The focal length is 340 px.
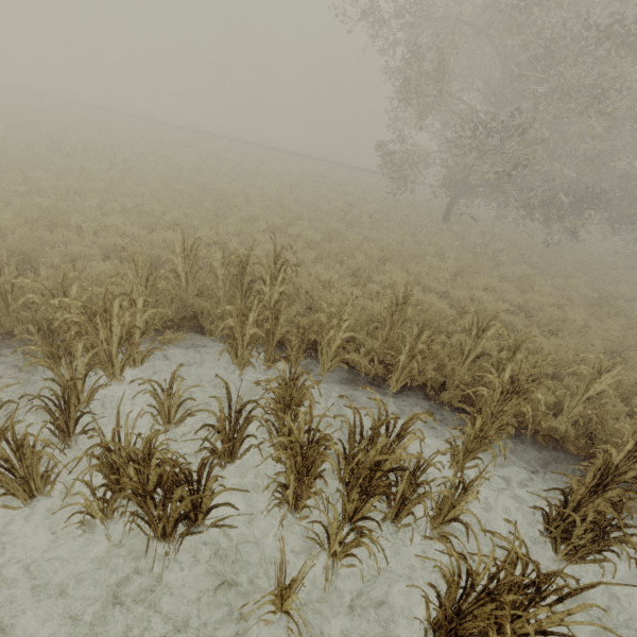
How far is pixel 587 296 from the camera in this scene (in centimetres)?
1285

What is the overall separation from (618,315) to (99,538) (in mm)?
15528

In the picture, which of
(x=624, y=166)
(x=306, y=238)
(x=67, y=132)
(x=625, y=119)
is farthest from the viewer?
(x=67, y=132)

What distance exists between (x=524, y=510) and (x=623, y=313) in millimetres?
10662

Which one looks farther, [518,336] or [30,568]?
[518,336]

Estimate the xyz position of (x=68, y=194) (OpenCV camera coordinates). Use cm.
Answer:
(-773, -383, 1043)

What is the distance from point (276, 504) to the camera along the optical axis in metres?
4.08

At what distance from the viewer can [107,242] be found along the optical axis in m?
7.97

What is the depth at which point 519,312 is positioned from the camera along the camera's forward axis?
1062 cm

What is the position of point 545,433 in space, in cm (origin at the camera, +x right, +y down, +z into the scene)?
(412, 209, 622)

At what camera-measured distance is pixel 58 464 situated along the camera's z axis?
4300mm

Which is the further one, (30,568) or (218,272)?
(218,272)

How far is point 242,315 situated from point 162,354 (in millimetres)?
1977

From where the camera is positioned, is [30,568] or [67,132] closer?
[30,568]

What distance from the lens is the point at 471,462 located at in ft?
18.1

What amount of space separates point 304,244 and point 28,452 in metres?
9.37

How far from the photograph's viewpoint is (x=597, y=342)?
959cm

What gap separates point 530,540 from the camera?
468cm

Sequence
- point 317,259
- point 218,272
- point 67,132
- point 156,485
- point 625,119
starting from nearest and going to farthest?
point 156,485 → point 218,272 → point 317,259 → point 625,119 → point 67,132

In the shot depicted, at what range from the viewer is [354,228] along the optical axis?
14485 millimetres
